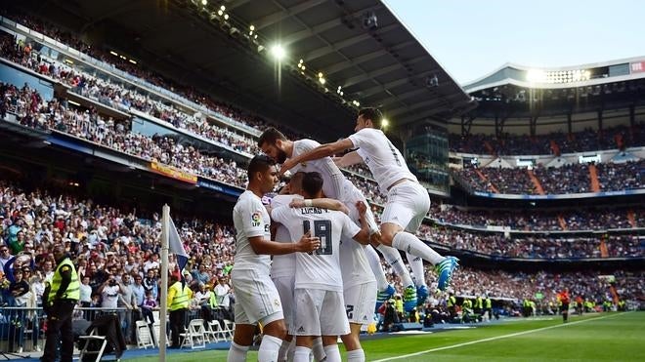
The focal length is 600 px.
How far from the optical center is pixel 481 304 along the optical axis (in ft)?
128

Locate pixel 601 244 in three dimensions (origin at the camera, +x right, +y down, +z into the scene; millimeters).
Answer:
(30274, 6892, 65312)

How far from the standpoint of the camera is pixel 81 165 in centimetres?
2720

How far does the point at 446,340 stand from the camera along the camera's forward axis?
17484mm

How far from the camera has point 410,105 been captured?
52719 millimetres

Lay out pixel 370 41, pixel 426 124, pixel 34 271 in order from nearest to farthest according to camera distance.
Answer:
pixel 34 271
pixel 370 41
pixel 426 124

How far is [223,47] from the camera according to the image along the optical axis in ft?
125

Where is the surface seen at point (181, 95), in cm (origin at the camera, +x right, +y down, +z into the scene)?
(-842, -513, 3588)

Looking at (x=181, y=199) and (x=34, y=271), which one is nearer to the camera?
(x=34, y=271)

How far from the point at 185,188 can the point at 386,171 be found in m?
25.9

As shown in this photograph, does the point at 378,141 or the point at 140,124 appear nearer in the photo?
the point at 378,141

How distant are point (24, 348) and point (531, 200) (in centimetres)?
6423

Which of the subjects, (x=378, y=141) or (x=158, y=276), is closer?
(x=378, y=141)

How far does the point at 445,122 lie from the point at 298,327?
62.9 m

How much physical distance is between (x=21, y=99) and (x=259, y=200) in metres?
20.0

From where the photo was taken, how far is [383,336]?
2042 cm

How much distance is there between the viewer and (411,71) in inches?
1810

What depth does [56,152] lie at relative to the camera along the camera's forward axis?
25844mm

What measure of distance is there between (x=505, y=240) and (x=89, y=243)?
5456 centimetres

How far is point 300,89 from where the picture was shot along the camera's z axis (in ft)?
146

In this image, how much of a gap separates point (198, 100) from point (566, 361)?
100 ft

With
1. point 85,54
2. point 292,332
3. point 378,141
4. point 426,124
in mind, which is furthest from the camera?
point 426,124

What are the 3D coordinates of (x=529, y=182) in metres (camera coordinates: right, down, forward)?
(24.40, 0.23, 71.06)
